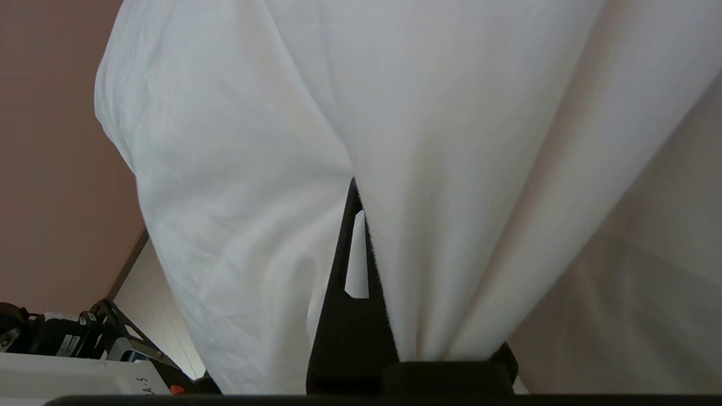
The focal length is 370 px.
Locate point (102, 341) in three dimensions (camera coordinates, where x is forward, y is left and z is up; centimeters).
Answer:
(47.0, 33.5, -18.0)

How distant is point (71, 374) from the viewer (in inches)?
13.87

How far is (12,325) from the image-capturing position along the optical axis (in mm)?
428

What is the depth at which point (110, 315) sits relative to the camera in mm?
490

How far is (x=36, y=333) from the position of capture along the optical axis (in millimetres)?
442

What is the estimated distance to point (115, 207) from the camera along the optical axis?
3.371 feet

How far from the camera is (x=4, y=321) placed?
42.5cm

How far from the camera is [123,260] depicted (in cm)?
106.1

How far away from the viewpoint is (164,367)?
41.2cm

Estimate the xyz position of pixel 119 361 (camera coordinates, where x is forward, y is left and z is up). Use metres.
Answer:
(0.392, 0.262, -0.172)

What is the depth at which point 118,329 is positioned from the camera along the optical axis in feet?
1.54

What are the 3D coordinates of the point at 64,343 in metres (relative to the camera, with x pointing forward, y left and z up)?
(0.456, 0.373, -0.177)
